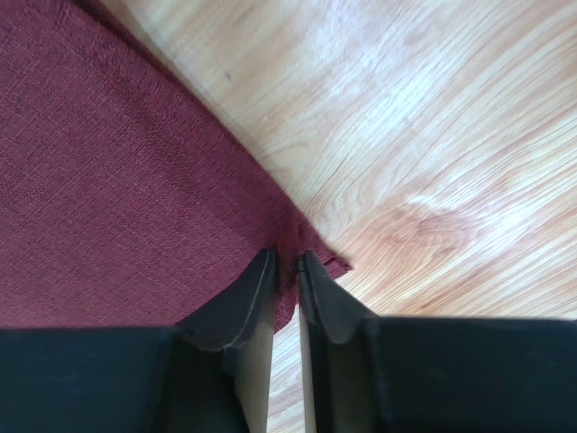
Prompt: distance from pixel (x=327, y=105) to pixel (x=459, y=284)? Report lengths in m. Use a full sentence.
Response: The segment joining pixel (x=327, y=105) and pixel (x=459, y=284) has a length of 0.110 m.

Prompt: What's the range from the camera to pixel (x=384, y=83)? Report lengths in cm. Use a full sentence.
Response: Pixel (x=384, y=83) sits 12.4 cm from the camera.

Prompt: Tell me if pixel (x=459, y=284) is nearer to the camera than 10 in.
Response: yes

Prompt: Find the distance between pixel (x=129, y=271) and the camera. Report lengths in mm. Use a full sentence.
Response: In this image, the depth of pixel (x=129, y=271) is roughly 161 mm.

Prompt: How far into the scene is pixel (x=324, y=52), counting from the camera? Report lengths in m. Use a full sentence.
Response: From the lens, pixel (x=324, y=52) is about 0.117 m away.

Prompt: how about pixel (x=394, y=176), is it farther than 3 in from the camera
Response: yes

